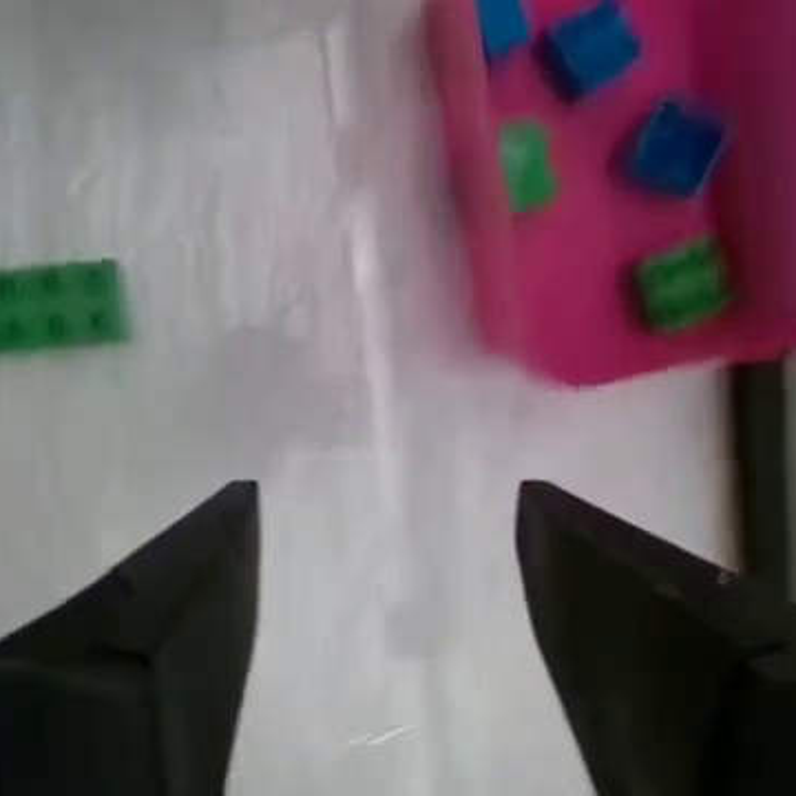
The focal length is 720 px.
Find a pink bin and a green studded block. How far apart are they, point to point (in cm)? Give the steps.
Pink bin: at (735, 58), depth: about 28.8 cm
Green studded block: at (51, 306), depth: about 27.7 cm
Gap across the image: about 29.0 cm
Depth gap = 28.8 - 27.7 = 1.1 cm
Total distance = sqrt(gap across the image^2 + depth gap^2) = sqrt(29.0^2 + 1.1^2) = 29.0 cm
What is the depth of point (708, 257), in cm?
29.4
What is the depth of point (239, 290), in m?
0.301
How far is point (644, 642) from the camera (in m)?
0.072
